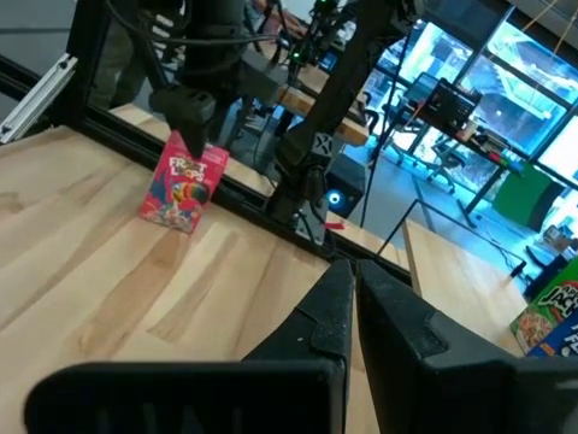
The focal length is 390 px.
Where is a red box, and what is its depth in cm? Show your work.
Pixel: (186, 179)
Edges: (154, 172), (212, 195)
Apparent size = sqrt((212 - 154)^2 + (195 - 172)^2) = 62 px
Real size ≈ 7.6 cm
Depth = focal length * real size / apparent size = 390 * 7.6 / 62 = 47.8 cm
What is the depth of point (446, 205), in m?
4.116
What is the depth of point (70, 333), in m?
0.344
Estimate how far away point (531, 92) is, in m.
4.126
